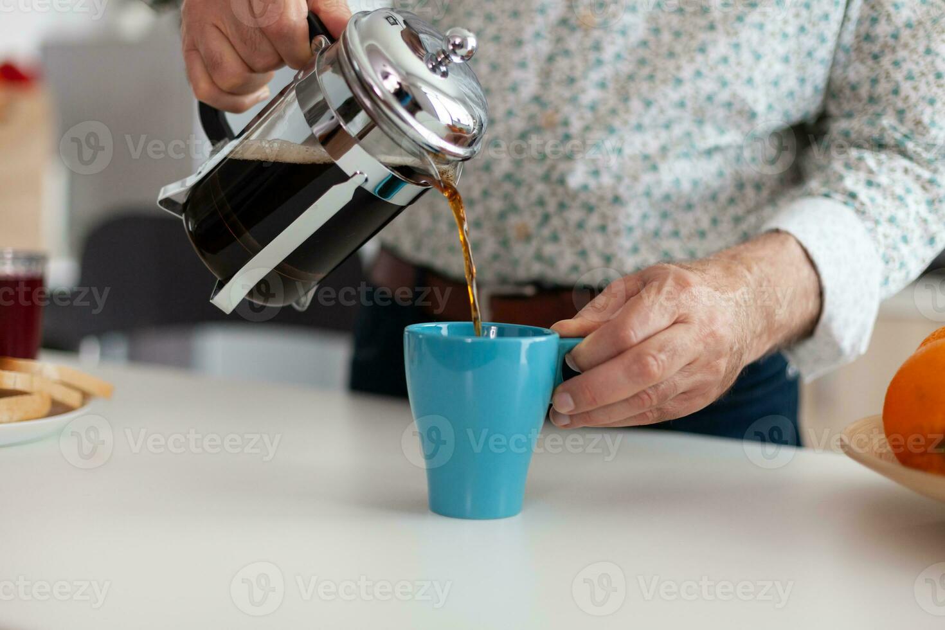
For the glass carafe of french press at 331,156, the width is 9 cm.
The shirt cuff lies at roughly 95 cm from the camera.
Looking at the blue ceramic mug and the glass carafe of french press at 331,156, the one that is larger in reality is the glass carafe of french press.
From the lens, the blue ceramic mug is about 76 cm away.
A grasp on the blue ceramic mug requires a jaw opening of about 7 cm.
